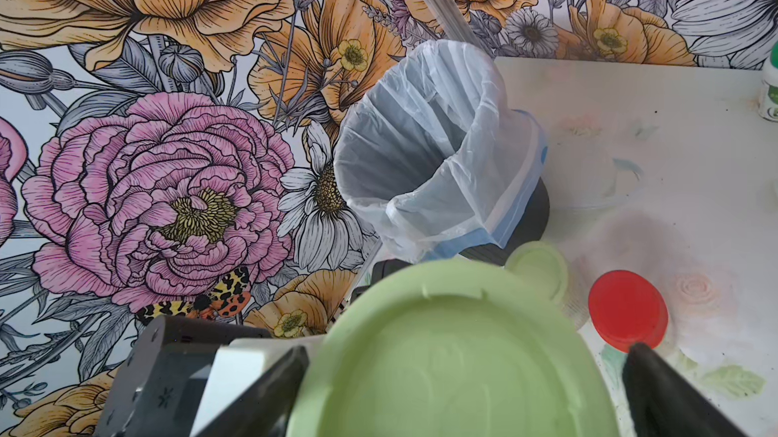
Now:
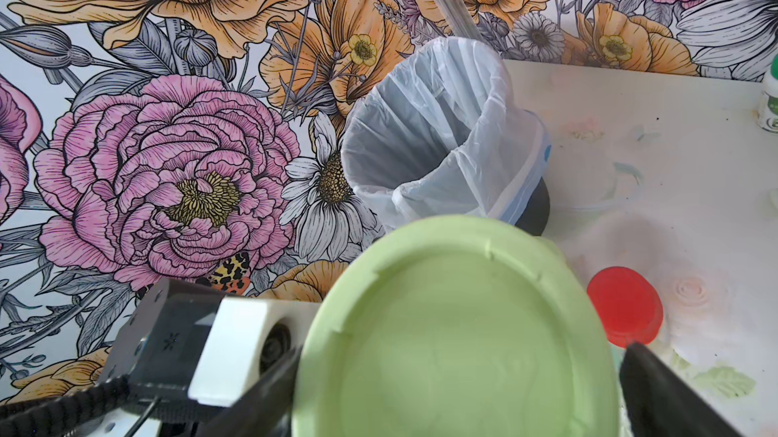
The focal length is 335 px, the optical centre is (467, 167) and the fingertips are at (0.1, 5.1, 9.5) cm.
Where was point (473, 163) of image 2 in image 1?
[467, 172]
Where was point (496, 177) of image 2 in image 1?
[492, 184]
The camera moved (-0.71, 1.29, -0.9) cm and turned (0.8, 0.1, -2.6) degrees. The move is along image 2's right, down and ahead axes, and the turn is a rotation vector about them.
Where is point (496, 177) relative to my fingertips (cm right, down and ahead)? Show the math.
Match in image 1: (492, 184)
Lens distortion: small
Without the rotation = (492, 184) rotated by (-0.8, -0.1, 2.6) degrees = (491, 190)
Disparity in y = 190 - 177 = 13 px
Pixels from centre = 190 - 167 = 23 px
Depth = (focal length * move down - pixels from centre * move ahead) / disparity = (335 * 1.29 - 23 * (-0.9)) / 13 = (432.15 - (-20.7)) / 13 = 452.85 / 13 = 34.8 cm
Right of the camera = (x - centre x) * depth / focal length = (496 - 467) * 34.8 / 335 = 3.0 cm
Down from the camera = (y - centre y) * depth / focal length = (177 - 167) * 34.8 / 335 = 1.0 cm
Offset = (right, down, depth) - fingertips = (3.0, 1.0, 34.8) - (0.1, 5.1, 9.5) = (2.9, -4.1, 25.3) cm
If I closed now, would that point be between the fingertips? no
